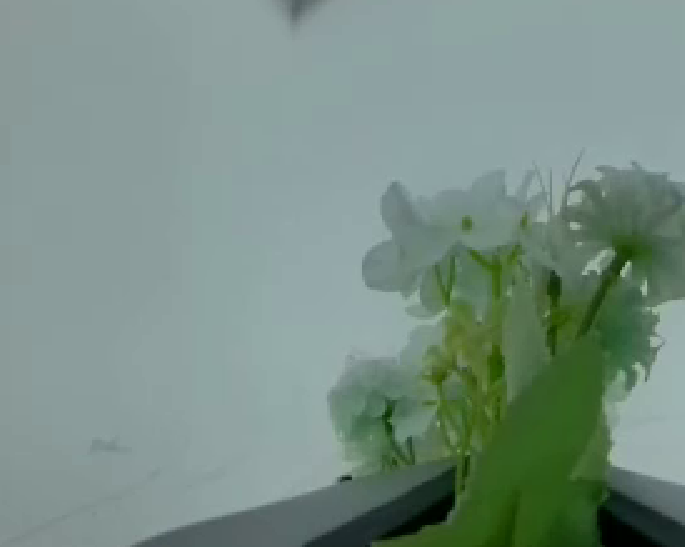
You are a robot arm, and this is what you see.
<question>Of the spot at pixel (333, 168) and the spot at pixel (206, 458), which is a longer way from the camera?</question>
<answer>the spot at pixel (333, 168)</answer>
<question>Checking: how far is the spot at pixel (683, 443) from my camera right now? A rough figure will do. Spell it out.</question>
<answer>three hundred sixty-four millimetres</answer>
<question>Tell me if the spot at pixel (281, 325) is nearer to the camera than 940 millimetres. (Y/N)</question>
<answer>Y</answer>
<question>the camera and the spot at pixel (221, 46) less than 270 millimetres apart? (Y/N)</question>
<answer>N</answer>
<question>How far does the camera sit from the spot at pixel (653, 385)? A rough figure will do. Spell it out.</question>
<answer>four hundred fifty-seven millimetres</answer>
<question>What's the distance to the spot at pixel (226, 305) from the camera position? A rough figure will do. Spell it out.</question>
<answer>five hundred four millimetres</answer>
